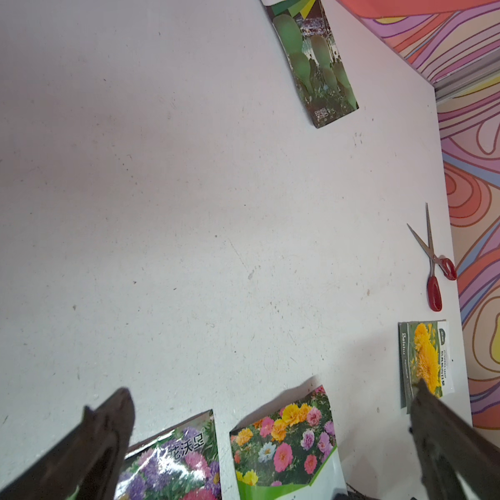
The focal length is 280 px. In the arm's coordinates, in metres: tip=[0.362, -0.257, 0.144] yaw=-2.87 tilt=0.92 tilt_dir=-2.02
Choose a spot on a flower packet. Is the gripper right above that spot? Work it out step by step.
Flower packet: pixel (171, 466)
Going straight down, the gripper lands at: (147, 351)
Gap right in the picture ≈ 0.021 m
Gap up in the picture ≈ -0.073 m
Picture right, in the arm's axes = (cos(yaw), sin(yaw)) = (cos(-2.87), sin(-2.87)) = (-0.963, -0.268)
Picture up, in the arm's axes = (-sin(yaw), cos(yaw)) = (0.268, -0.963)
Move = gap right · picture right + gap up · picture up = 0.021 · (-0.963, -0.268) + (-0.073) · (0.268, -0.963) = (-0.040, 0.065) m
Goal = tip + move = (0.362, -0.257) + (-0.040, 0.065) = (0.322, -0.192) m
Length of the move = √((-0.040)² + 0.065²) = 0.076 m
Lined up (within 0.02 m)? 0.076 ≥ 0.02, so no
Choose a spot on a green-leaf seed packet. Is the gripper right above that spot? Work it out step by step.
Green-leaf seed packet: pixel (298, 18)
Going straight down, the gripper lands at: (147, 351)
Gap right in the picture ≈ 0.142 m
Gap up in the picture ≈ 0.333 m
Picture right, in the arm's axes = (cos(yaw), sin(yaw)) = (cos(-2.87), sin(-2.87)) = (-0.963, -0.268)
Picture up, in the arm's axes = (-sin(yaw), cos(yaw)) = (0.268, -0.963)
Move = gap right · picture right + gap up · picture up = 0.142 · (-0.963, -0.268) + 0.333 · (0.268, -0.963) = (-0.048, -0.359) m
Goal = tip + move = (0.362, -0.257) + (-0.048, -0.359) = (0.314, -0.616) m
Length of the move = √((-0.048)² + (-0.359)²) = 0.362 m
Lined up (within 0.02 m)? 0.362 ≥ 0.02, so no
